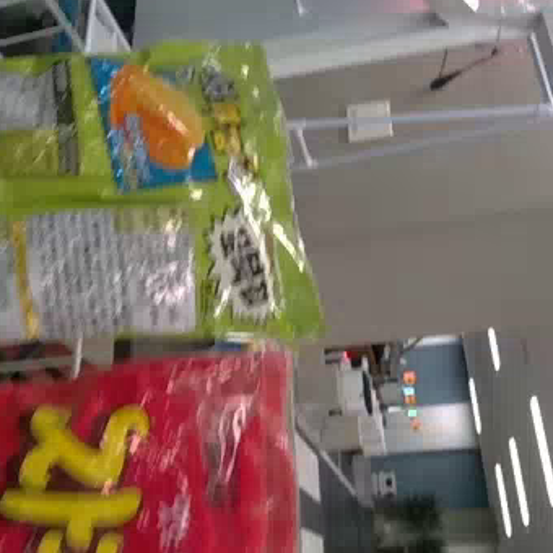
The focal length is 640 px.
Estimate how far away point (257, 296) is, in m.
0.302
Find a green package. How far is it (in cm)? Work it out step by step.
Location: (127, 209)
Endpoints: (44, 57), (69, 339)
Size in the image = √((69 - 44)² + (339 - 57)²) = 283 px
Physical size ≈ 13.4 cm
Distance = focal length · physical size / size in the image = 640 · 13.4 / 283 = 30.3 cm
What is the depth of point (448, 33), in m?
0.335
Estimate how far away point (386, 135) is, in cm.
166.7
